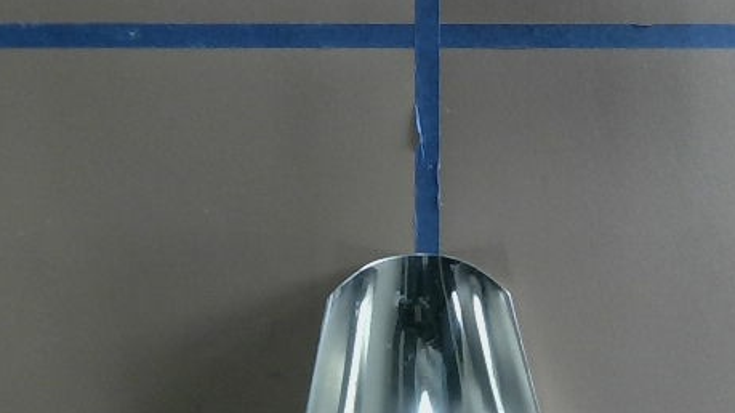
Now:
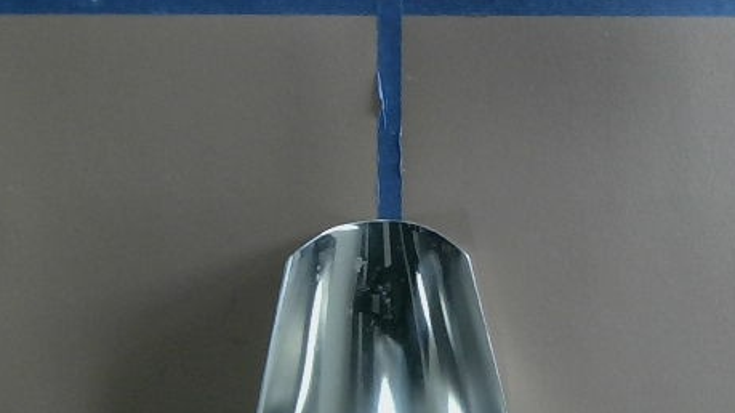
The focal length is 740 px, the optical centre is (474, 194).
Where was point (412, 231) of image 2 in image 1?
[450, 265]
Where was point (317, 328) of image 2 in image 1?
[359, 363]
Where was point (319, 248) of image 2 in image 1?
[359, 283]
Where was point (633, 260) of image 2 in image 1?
[671, 293]
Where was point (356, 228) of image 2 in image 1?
[395, 262]
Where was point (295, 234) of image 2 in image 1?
[334, 269]
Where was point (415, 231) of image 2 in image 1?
[454, 265]
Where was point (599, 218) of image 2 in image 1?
[638, 251]
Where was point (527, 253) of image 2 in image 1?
[565, 286]
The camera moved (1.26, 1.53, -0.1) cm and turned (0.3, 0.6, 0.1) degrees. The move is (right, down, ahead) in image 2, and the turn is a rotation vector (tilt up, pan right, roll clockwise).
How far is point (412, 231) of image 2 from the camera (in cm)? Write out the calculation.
Match in image 1: (450, 265)
Lens distortion: small
With the camera's turn undone = (450, 265) rotated by (-0.3, -0.6, -0.1) degrees = (442, 269)
Parallax in y = 269 - 231 = 38 px
Pixels from centre = 269 - 194 = 75 px
Depth = (focal length * move down - pixels from centre * move ahead) / parallax = (740 * 1.53 - 75 * (-0.1)) / 38 = (1132.2 - (-7.5)) / 38 = 1139.7 / 38 = 30.0 cm
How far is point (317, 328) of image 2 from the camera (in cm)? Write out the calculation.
Match in image 1: (359, 363)
Lens distortion: small
With the camera's turn undone = (359, 363) rotated by (-0.3, -0.6, -0.1) degrees = (351, 368)
Parallax in y = 368 - 328 = 40 px
Pixels from centre = 368 - 194 = 174 px
Depth = (focal length * move down - pixels from centre * move ahead) / parallax = (740 * 1.53 - 174 * (-0.1)) / 40 = (1132.2 - (-17.4)) / 40 = 1149.6 / 40 = 28.7 cm
